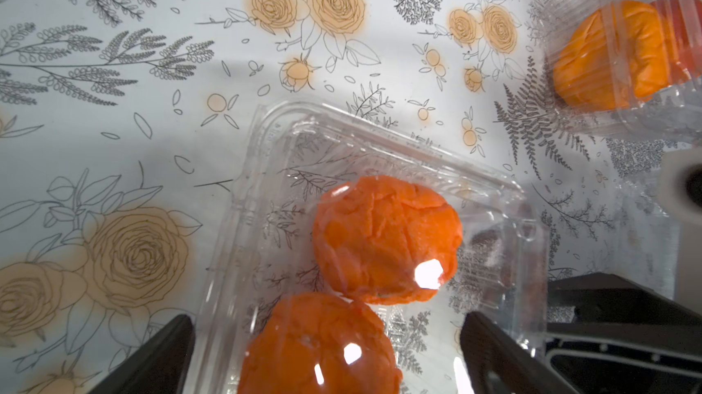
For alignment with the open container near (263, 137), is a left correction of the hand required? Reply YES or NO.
YES
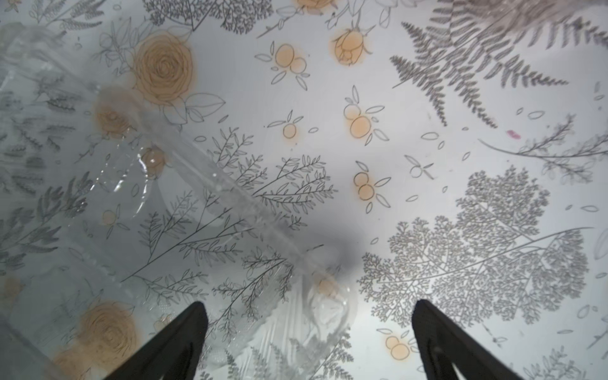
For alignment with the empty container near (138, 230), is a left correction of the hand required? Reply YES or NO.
YES
